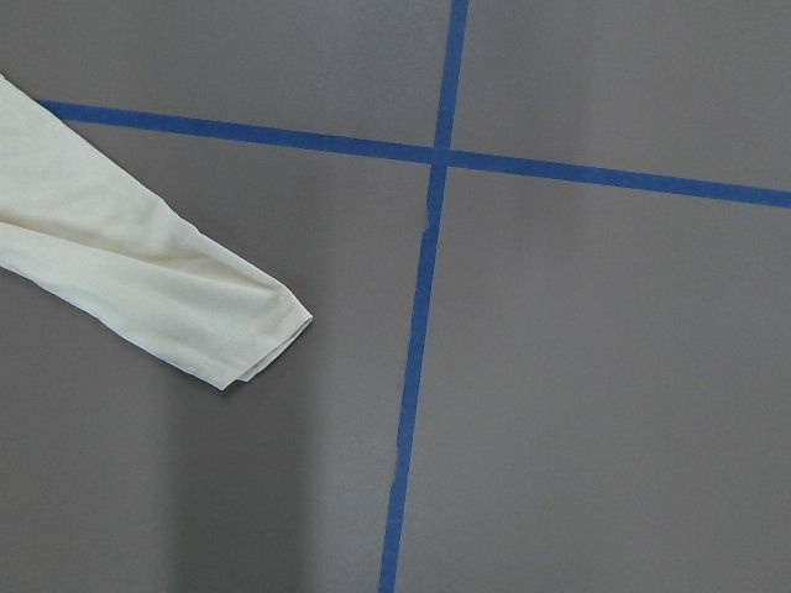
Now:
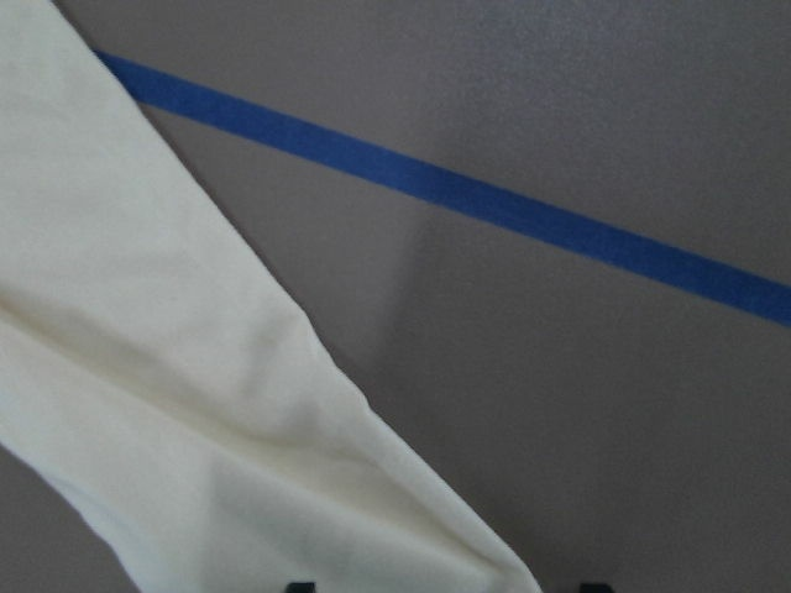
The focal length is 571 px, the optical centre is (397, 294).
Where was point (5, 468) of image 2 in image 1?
[41, 302]
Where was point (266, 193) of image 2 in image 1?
[131, 148]
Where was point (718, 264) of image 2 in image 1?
[334, 136]
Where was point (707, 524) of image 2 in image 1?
[356, 248]
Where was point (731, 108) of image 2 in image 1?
[324, 67]
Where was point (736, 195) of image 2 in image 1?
[335, 105]
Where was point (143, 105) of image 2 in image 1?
[65, 120]
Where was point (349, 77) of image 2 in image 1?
[156, 88]
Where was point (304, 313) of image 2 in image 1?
[161, 198]
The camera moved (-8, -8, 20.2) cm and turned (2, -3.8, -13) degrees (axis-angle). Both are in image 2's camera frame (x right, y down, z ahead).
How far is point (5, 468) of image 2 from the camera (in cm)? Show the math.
In image 1: (41, 302)
Lens distortion: small
Without the rotation = (41, 302) rotated by (-2, 3.8, 13) degrees = (96, 248)
Disparity in y = 248 - 468 = -220 px
Pixels from centre = 248 - 294 = -46 px
Depth = (focal length × move down - pixels from centre × move ahead) / disparity = (571 × (-8) - (-46) × 20.2) / (-220) = (-4568 - (-929.2)) / (-220) = -3638.8 / (-220) = 16.5 cm
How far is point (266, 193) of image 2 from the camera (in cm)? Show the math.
In image 1: (131, 148)
Lens distortion: small
Without the rotation = (131, 148) rotated by (-2, 3.8, 13) degrees = (213, 123)
Disparity in y = 123 - 193 = -70 px
Pixels from centre = 123 - 294 = -171 px
Depth = (focal length × move down - pixels from centre × move ahead) / disparity = (571 × (-8) - (-171) × 20.2) / (-70) = (-4568 - (-3454.2)) / (-70) = -1113.8 / (-70) = 15.9 cm
